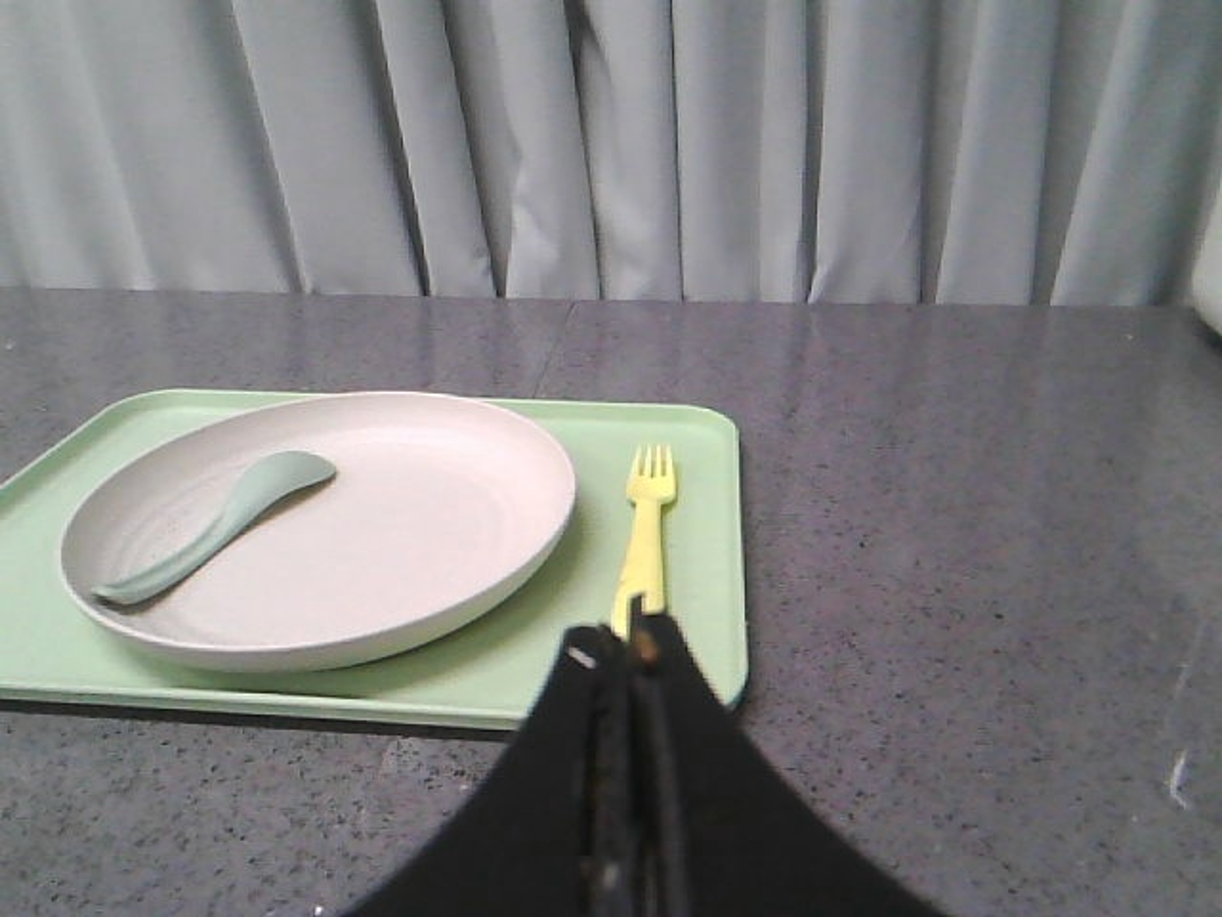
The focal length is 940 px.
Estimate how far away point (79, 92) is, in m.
0.76
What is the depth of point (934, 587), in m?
0.42
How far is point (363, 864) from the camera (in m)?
0.29
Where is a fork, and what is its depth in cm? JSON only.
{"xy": [652, 488], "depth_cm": 48.8}
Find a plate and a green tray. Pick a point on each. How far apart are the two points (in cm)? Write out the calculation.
Plate: at (447, 501), depth ~ 48.3 cm
Green tray: at (478, 679), depth ~ 36.8 cm
Gap across the image ~ 6.9 cm
Depth gap = 48.3 - 36.8 = 11.5 cm
Straight-line distance = sqrt(gap across the image**2 + depth gap**2) = sqrt(6.9**2 + 11.5**2) = 13.4 cm
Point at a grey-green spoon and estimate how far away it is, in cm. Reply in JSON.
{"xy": [277, 476], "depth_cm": 48.1}
